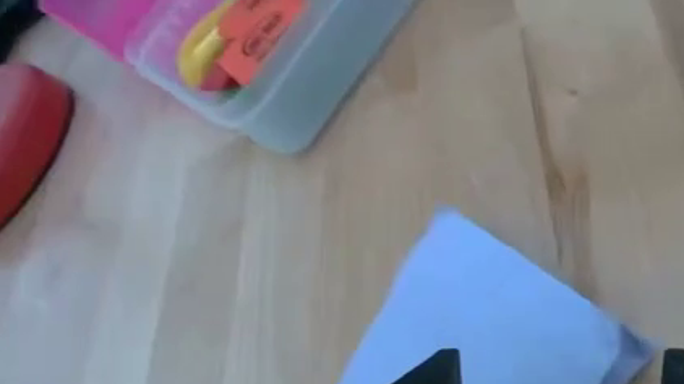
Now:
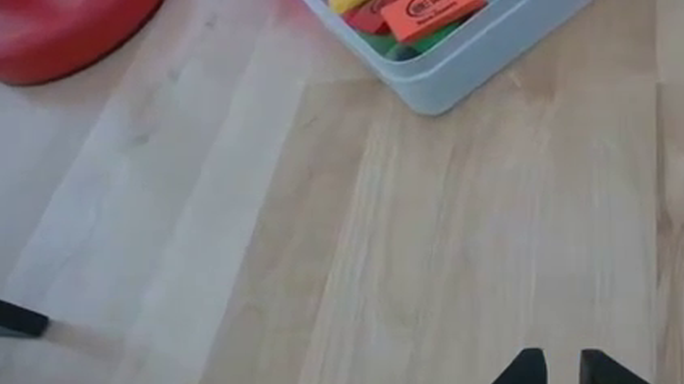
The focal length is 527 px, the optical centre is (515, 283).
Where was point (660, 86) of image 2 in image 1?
[524, 30]
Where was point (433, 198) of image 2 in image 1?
[314, 239]
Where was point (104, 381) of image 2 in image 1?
out of view
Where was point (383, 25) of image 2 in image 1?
[227, 75]
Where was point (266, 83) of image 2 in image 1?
[156, 175]
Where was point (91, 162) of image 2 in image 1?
[20, 309]
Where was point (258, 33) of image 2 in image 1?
[146, 128]
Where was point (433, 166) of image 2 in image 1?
[310, 204]
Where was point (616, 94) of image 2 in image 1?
[480, 57]
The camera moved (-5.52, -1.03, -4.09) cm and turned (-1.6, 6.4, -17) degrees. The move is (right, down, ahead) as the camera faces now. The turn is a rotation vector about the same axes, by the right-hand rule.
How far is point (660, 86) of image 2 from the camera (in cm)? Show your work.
In image 1: (524, 30)
Lens distortion: small
Corrected for the turn = (524, 30) rotated by (1.6, -6.4, 17) degrees = (542, 18)
Disparity in x = 542 - 660 = -118 px
Pixels from centre = 542 - 515 = 27 px
Depth = (focal length * move right - pixels from centre * move ahead) / disparity = (527 * (-5.52) - 27 * (-4.09)) / (-118) = (-2909.04 - (-110.43)) / (-118) = -2798.61 / (-118) = 23.7 cm
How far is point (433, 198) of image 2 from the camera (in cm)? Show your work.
In image 1: (314, 239)
Lens distortion: small
Corrected for the turn = (314, 239) rotated by (1.6, -6.4, 17) degrees = (269, 153)
Disparity in x = 269 - 433 = -164 px
Pixels from centre = 269 - 515 = -246 px
Depth = (focal length * move right - pixels from centre * move ahead) / disparity = (527 * (-5.52) - (-246) * (-4.09)) / (-164) = (-2909.04 - 1006.14) / (-164) = -3915.18 / (-164) = 23.9 cm
